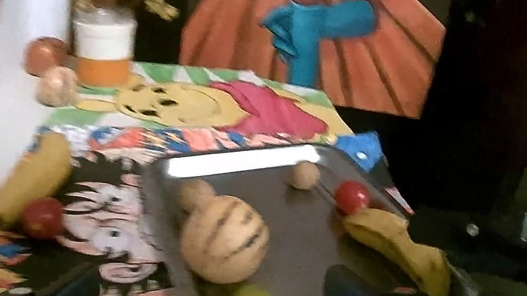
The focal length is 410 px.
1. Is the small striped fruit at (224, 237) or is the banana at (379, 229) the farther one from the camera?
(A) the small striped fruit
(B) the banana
B
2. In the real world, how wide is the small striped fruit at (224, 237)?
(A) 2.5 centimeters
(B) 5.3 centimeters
B
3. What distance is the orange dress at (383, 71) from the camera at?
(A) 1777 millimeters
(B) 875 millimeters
B
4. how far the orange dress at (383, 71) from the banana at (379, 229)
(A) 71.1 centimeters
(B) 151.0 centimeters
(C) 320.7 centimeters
A
